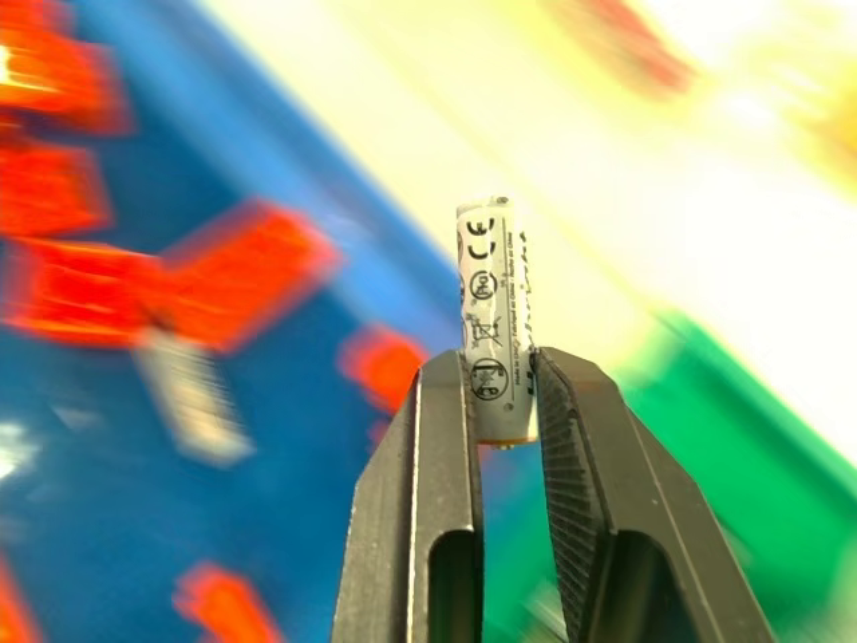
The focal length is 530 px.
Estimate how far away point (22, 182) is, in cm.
19.2
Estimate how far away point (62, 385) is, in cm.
17.2
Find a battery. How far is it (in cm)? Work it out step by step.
Pixel: (494, 315)
Endpoints: (490, 197), (502, 445)
Size in the image = √((502 − 490)² + (445 − 197)²) = 248 px
True size ≈ 4.9 cm
Distance from the camera = focal length × true size / size in the image = 530 × 4.9 / 248 = 10.5 cm
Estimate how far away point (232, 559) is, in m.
0.17
